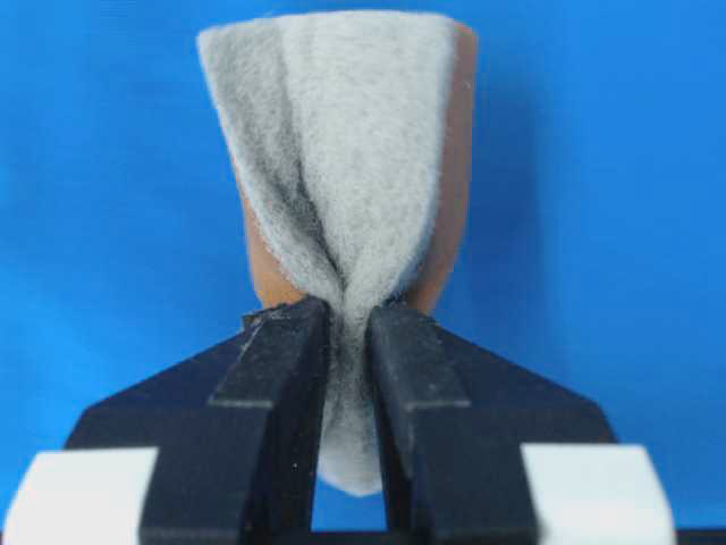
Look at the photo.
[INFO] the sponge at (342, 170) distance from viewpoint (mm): 157
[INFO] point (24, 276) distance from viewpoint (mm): 182
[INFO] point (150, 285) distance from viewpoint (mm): 183
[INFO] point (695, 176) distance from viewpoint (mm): 181
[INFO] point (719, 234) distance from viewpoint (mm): 181
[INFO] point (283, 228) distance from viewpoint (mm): 156
